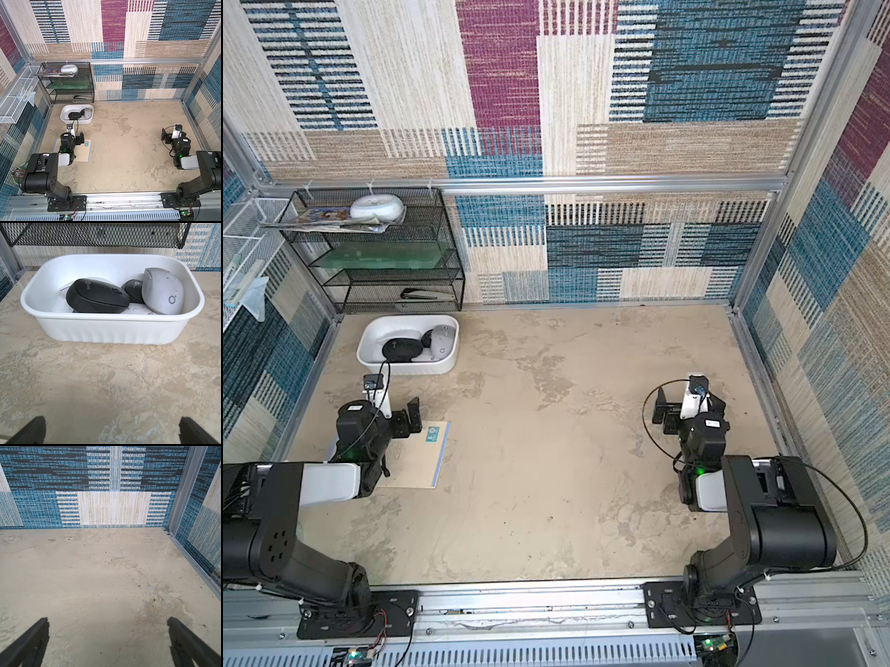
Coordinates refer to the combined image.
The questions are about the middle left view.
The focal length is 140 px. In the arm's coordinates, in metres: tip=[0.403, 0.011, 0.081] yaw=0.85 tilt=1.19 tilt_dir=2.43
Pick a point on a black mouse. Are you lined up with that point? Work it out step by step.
Black mouse: at (96, 296)
Going straight down, the gripper lands at: (115, 440)
Offset right in the picture ≈ -0.025 m
Offset up in the picture ≈ 0.153 m
Picture right, in the arm's axes = (cos(yaw), sin(yaw)) = (cos(0.85), sin(0.85)) = (0.660, 0.751)
Picture up, in the arm's axes = (-sin(yaw), cos(yaw)) = (-0.751, 0.660)
Move = offset right × picture right + offset up × picture up = -0.025 × (0.660, 0.751) + 0.153 × (-0.751, 0.660) = (-0.131, 0.082) m
Target = tip + move = (0.403, 0.011) + (-0.131, 0.082) = (0.272, 0.093) m
Distance to move = √((-0.131)² + 0.082²) = 0.155 m
Lined up (within 0.02 m)? 0.155 ≥ 0.02, so no
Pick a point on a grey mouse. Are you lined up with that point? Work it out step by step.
Grey mouse: at (163, 292)
Going straight down, the gripper lands at: (115, 440)
Offset right in the picture ≈ 0.070 m
Offset up in the picture ≈ 0.157 m
Picture right, in the arm's axes = (cos(yaw), sin(yaw)) = (cos(0.85), sin(0.85)) = (0.660, 0.751)
Picture up, in the arm's axes = (-sin(yaw), cos(yaw)) = (-0.751, 0.660)
Move = offset right × picture right + offset up × picture up = 0.070 × (0.660, 0.751) + 0.157 × (-0.751, 0.660) = (-0.072, 0.156) m
Target = tip + move = (0.403, 0.011) + (-0.072, 0.156) = (0.331, 0.167) m
Distance to move = √((-0.072)² + 0.156²) = 0.172 m
Lined up (within 0.02 m)? 0.172 ≥ 0.02, so no
